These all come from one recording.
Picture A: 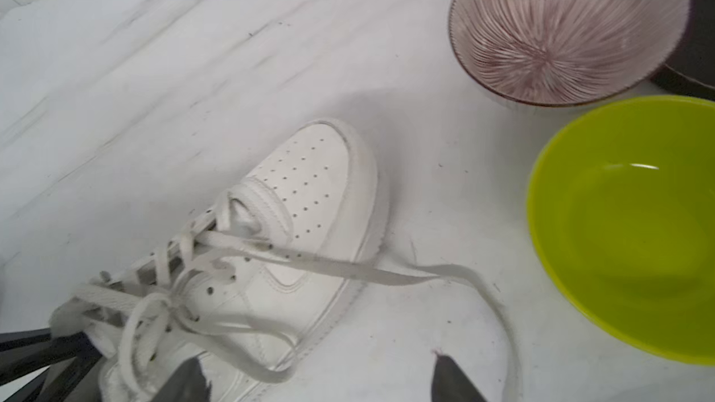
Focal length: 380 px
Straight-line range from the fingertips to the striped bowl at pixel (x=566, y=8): 0.27 m.
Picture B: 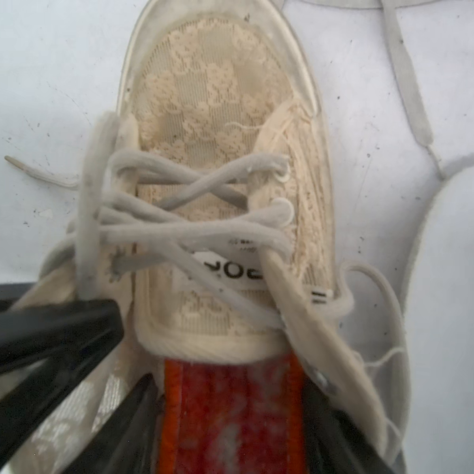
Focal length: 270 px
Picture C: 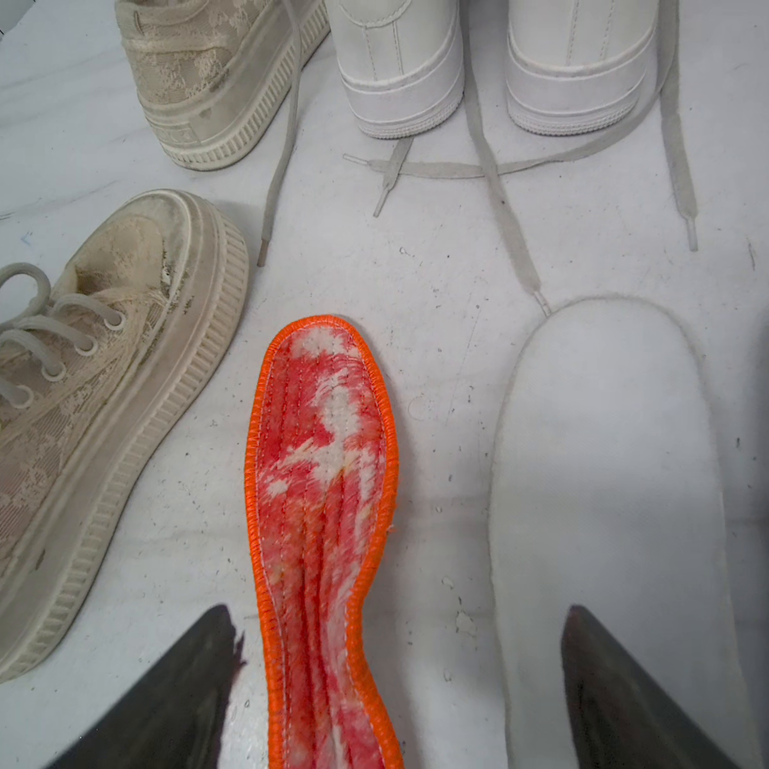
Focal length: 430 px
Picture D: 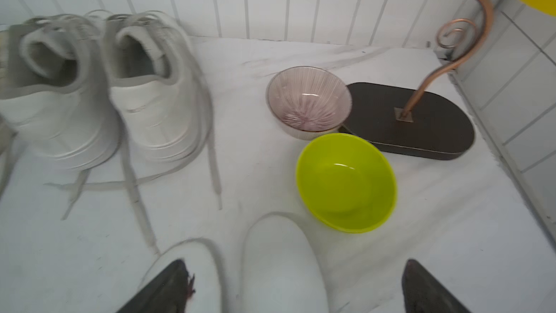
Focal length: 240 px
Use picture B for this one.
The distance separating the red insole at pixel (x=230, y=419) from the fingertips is 0.01 m.
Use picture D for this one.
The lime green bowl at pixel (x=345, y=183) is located 0.22 m from the end effector's fingertips.
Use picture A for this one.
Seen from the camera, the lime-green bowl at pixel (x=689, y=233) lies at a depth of 0.20 m.
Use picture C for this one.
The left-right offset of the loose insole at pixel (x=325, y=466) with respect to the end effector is 0.03 m to the left.
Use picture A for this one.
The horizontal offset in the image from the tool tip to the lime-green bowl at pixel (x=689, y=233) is 0.19 m to the right.
